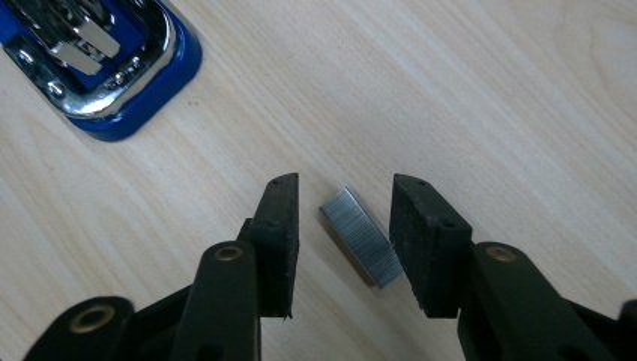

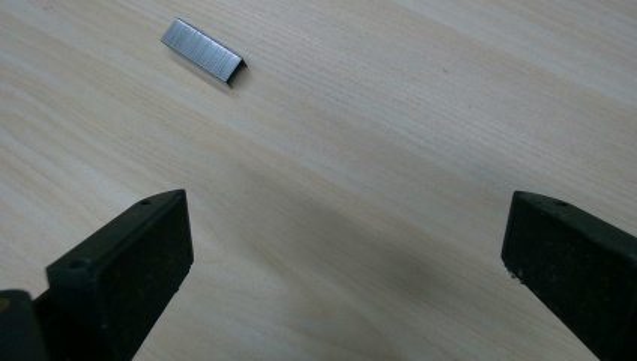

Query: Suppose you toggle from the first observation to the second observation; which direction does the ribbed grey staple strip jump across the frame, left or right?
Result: Left
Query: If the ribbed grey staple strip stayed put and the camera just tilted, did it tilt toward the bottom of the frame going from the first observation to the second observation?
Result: Yes
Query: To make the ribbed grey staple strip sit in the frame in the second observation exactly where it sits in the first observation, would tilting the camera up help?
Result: Yes
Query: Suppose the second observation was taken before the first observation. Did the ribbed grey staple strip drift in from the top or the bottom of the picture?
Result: The top
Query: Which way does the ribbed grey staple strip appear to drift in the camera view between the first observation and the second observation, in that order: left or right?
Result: Left
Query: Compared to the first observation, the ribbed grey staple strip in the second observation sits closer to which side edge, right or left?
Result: Left
